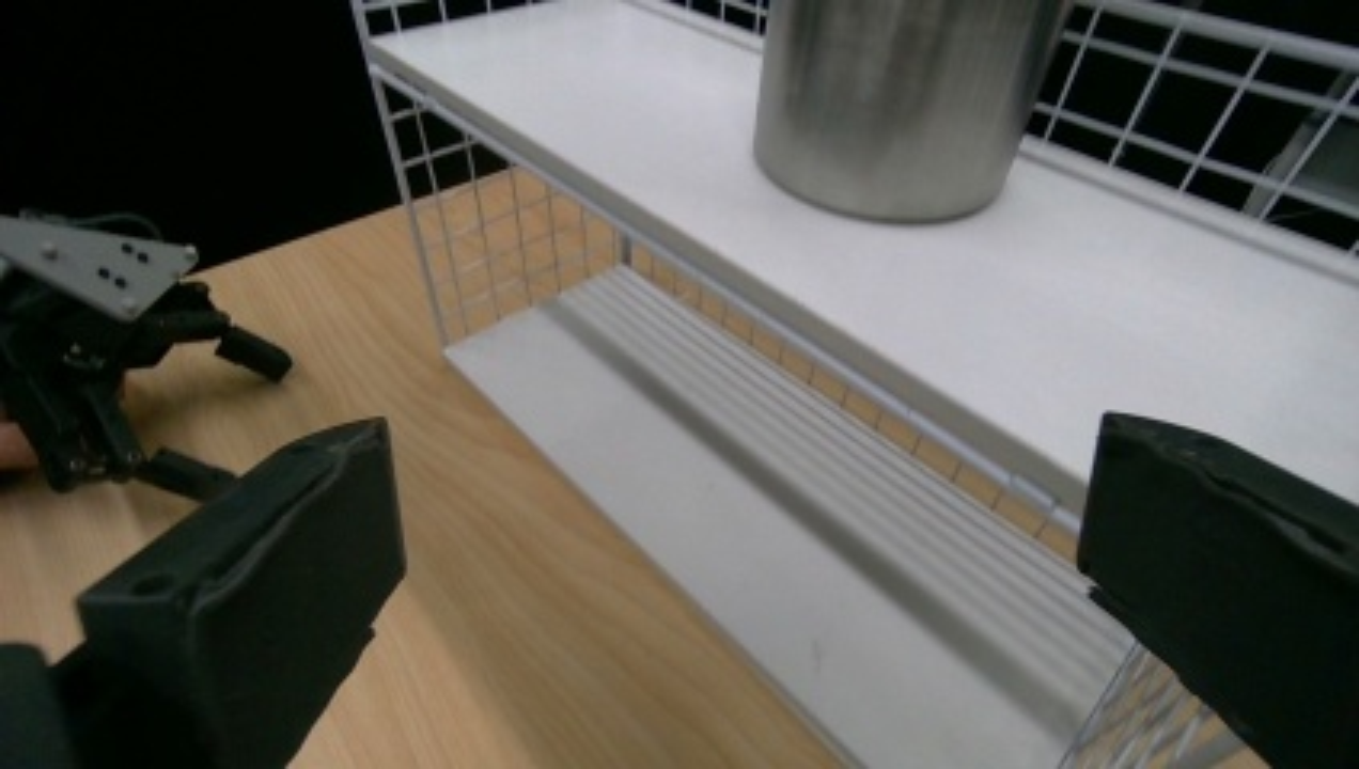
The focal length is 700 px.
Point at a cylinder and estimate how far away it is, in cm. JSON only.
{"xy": [899, 78], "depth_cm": 18.9}
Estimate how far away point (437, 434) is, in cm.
41.6
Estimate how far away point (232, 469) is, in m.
0.391
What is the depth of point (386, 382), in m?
0.445
